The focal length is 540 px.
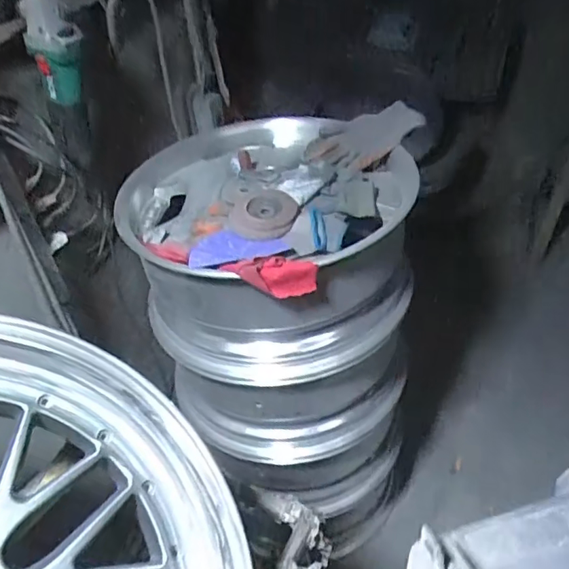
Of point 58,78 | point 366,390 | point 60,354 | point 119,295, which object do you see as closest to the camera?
point 60,354

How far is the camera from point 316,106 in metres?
2.165

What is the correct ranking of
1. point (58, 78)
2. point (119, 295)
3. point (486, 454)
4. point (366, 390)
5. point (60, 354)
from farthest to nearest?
point (486, 454)
point (119, 295)
point (366, 390)
point (58, 78)
point (60, 354)

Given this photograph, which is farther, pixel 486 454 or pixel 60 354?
pixel 486 454

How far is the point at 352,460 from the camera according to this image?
110.1 centimetres

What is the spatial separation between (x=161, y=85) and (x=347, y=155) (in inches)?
18.25

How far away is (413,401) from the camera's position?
5.219 feet

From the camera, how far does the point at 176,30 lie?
1077 mm

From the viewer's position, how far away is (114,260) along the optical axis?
107.3 centimetres

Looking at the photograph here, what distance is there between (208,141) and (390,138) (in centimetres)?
33.9

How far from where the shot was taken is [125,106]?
1.049 m

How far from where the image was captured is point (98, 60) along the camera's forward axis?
97.3 cm

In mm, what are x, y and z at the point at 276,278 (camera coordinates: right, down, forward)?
(-11, -9, 720)

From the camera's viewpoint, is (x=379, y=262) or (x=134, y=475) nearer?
(x=134, y=475)

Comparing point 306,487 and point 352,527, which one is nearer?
point 306,487

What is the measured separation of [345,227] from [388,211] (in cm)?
9.5

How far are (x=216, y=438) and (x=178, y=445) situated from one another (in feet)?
1.727

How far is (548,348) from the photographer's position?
5.652ft

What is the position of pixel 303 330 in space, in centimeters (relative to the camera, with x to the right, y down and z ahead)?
(2.9, 7.1, 83.2)

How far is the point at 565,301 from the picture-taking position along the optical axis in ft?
5.574

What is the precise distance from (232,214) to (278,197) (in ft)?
0.248

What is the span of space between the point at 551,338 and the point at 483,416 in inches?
13.76

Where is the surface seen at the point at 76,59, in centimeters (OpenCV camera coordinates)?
(-30.4, -32.9, 78.9)
